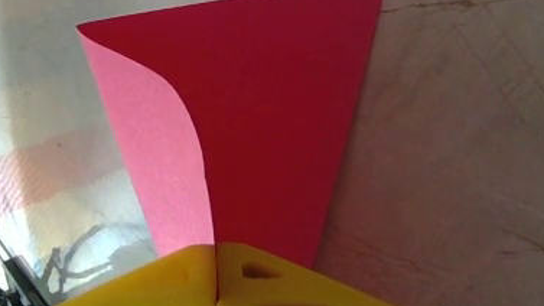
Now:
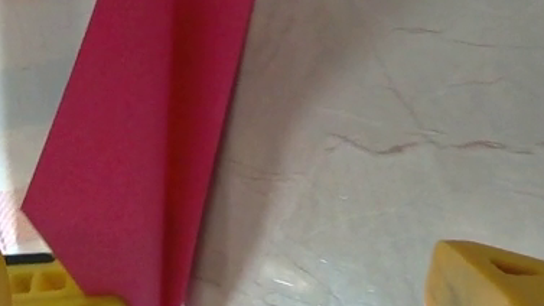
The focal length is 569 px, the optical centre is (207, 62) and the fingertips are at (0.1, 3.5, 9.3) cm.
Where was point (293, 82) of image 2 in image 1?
[441, 146]
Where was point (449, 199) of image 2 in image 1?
out of view
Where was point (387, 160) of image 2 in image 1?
out of view
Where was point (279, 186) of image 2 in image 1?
[402, 275]
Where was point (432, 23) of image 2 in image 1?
out of view
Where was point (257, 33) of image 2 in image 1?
[382, 66]
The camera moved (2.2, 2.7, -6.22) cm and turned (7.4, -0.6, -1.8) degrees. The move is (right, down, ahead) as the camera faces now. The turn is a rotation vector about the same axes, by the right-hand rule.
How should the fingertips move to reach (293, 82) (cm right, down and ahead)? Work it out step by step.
Match in image 1: (441, 146)
Lens distortion: small
Without the rotation = (441, 146) rotated by (-7.4, 0.6, 1.8) degrees = (451, 231)
Shift in x = 451 − 293 = 158 px
Pixels from centre = 451 − 207 = 244 px
Depth = (focal length × move right − pixels from centre × move ahead) ÷ shift = (569 × 2.2 − 244 × (-6.22)) ÷ 158 = (1251.8 − (-1517.68)) ÷ 158 = 2769.48 ÷ 158 = 17.5 cm
Right of the camera = (x − centre x) × depth ÷ focal length = (293 − 207) × 17.5 ÷ 569 = 2.6 cm
Down from the camera = (y − centre y) × depth ÷ focal length = (82 − 62) × 17.5 ÷ 569 = 0.6 cm
From the fingertips = (right, down, depth) − fingertips = (2.6, 0.6, 17.5) − (0.1, 3.5, 9.3) = (2.5, -2.9, 8.2) cm
Between the fingers? no
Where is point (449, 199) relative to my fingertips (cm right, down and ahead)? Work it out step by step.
Match in image 1: out of view, so can't triangulate
Depth by eye ≈ 13.4 cm
Right of the camera = (x − centre x) × depth ÷ focal length = (449 − 207) × 13.4 ÷ 569 = 5.7 cm
Down from the camera = (y − centre y) × depth ÷ focal length = (199 − 62) × 13.4 ÷ 569 = 3.2 cm
From the fingertips = (right, down, depth) − fingertips = (5.7, 3.2, 13.4) − (0.1, 3.5, 9.3) = (5.6, -0.3, 4.1) cm
Between the fingers? no
